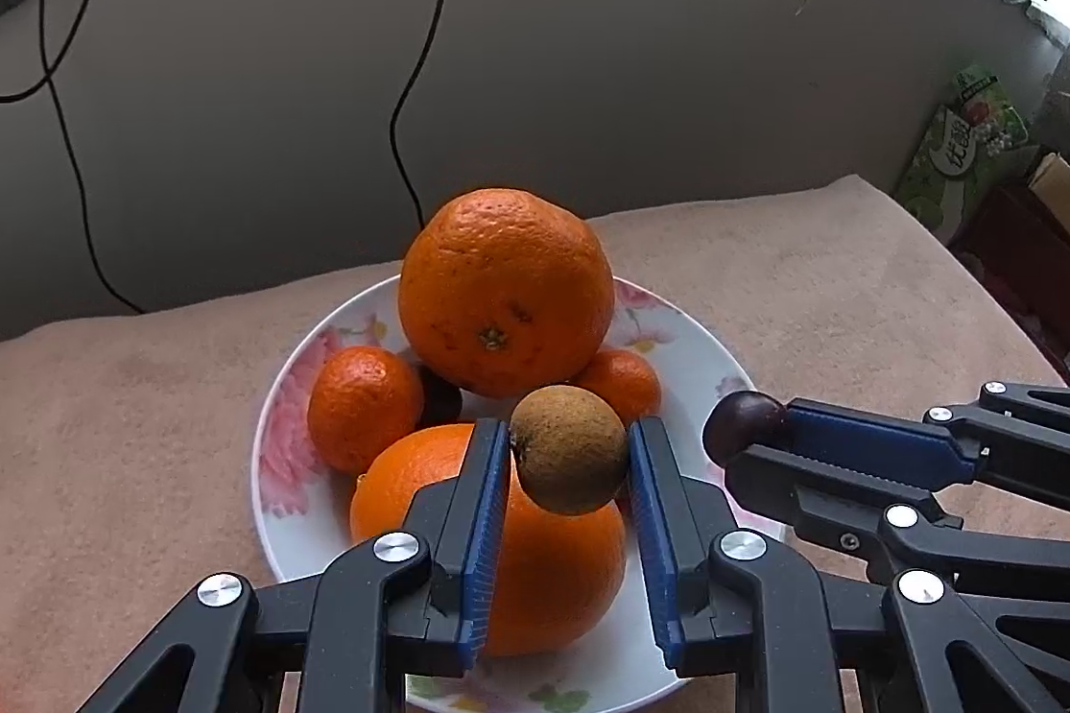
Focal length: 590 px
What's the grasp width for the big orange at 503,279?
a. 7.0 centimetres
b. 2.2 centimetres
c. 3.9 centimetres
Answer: a
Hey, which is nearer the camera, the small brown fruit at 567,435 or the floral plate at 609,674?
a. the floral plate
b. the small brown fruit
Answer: b
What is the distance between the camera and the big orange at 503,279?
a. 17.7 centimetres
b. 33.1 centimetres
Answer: a
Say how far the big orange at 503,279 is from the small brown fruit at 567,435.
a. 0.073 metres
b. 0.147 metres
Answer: a
